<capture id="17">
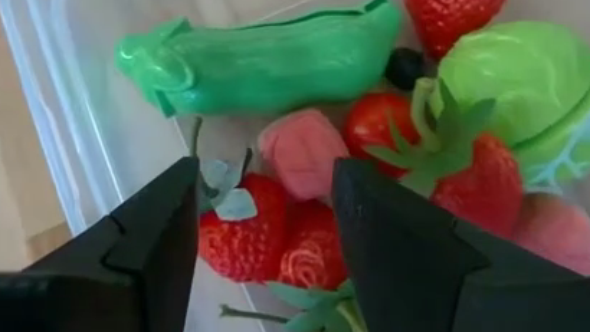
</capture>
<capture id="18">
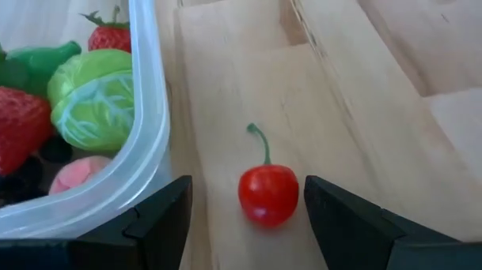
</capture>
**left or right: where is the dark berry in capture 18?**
left

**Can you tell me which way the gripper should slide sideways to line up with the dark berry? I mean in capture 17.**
right

